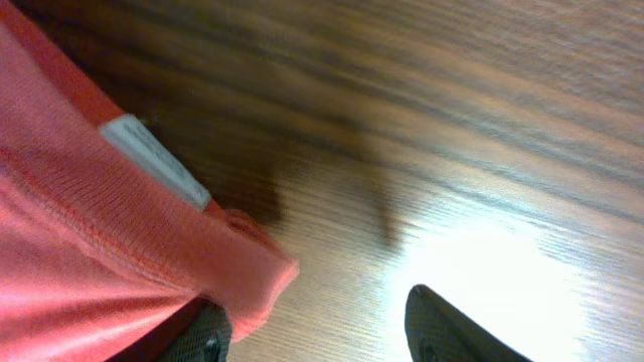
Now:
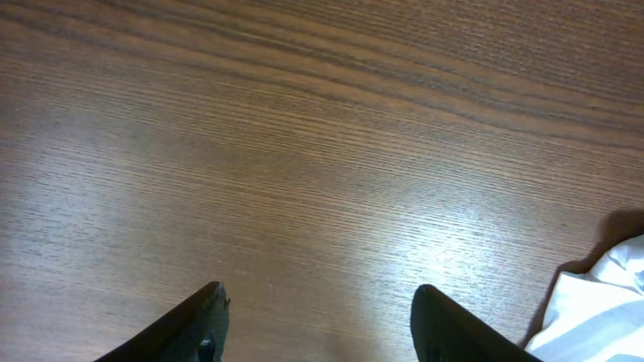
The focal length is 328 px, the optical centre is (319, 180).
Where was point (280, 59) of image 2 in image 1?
[401, 123]
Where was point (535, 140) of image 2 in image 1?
out of view
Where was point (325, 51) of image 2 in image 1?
[490, 117]
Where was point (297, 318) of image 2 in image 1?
out of view
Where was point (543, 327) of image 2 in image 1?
out of view
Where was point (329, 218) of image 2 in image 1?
out of view
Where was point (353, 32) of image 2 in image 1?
[553, 87]
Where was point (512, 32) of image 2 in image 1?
out of view
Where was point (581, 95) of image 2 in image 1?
out of view
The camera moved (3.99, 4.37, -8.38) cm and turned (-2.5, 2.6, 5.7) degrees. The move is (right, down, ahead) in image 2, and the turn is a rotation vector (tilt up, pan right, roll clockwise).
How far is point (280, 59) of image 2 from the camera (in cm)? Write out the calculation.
Match in image 1: (401, 123)
Lens distortion: small
Corrected for the turn = (401, 123) rotated by (2.5, -2.6, -5.7) degrees = (379, 102)
Parallax in x = 379 − 280 = 99 px
Pixels from centre = 379 − 319 = 60 px
Depth = (focal length × move right − pixels from centre × move ahead) / parallax = (328 × 3.99 − 60 × (-8.38)) / 99 = (1308.72 − (-502.8)) / 99 = 1811.52 / 99 = 18.3 cm
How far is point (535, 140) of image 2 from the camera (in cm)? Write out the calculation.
Match in image 1: out of view, so can't triangulate
Depth by eye ≈ 19.6 cm
